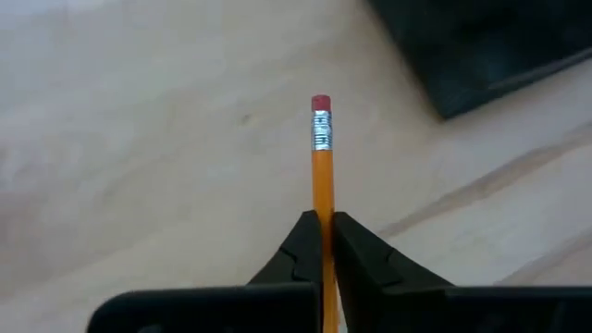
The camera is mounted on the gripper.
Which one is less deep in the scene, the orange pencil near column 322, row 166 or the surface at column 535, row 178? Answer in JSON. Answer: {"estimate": "orange pencil near column 322, row 166"}
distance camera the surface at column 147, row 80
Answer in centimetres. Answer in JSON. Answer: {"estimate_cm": 16.6}
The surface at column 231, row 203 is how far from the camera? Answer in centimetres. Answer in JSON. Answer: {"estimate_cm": 15.1}
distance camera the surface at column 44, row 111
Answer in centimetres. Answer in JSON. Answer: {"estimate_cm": 15.7}
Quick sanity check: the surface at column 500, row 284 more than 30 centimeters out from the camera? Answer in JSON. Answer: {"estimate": false}
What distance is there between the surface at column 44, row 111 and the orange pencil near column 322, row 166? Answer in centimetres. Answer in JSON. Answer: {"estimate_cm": 15.5}
